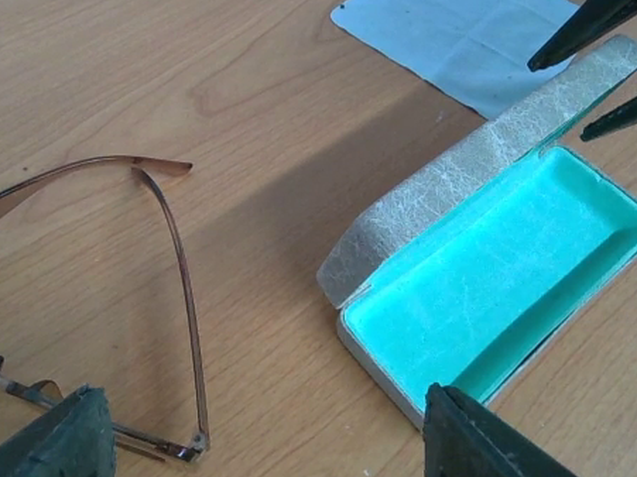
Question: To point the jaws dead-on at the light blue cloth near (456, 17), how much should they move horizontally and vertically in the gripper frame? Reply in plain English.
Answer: To center the light blue cloth near (456, 17) on the tool axis, the gripper moves 12 centimetres right and 4 centimetres up.

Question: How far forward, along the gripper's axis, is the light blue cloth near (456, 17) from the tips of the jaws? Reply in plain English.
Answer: Along where the gripper points, the separation between its tips and the light blue cloth near (456, 17) is 31 centimetres.

